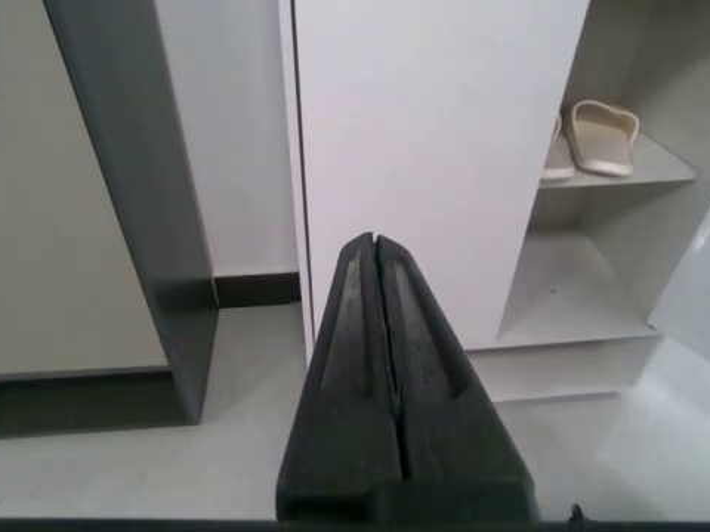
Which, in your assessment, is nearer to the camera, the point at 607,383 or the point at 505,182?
the point at 505,182

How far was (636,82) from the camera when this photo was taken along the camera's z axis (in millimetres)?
529

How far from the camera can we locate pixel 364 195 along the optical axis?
1.212 ft

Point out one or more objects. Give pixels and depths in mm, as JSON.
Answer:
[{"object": "dark cabinet", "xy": [130, 192], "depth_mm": 376}]

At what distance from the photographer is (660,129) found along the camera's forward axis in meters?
0.498

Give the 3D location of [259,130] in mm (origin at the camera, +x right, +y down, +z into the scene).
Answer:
(-107, -151, 537)

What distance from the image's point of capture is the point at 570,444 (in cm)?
53.9

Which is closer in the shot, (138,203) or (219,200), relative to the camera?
(138,203)

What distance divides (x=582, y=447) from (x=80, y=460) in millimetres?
545

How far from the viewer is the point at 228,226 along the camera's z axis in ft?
1.994

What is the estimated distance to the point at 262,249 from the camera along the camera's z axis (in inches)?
24.95

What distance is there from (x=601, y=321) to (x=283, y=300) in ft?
1.308

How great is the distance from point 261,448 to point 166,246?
0.240 m

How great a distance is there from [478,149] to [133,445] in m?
0.464

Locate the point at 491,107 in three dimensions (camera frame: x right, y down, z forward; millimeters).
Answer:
(94, -110, 340)

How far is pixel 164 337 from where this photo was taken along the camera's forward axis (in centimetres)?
44.7

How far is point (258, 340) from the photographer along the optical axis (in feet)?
2.084
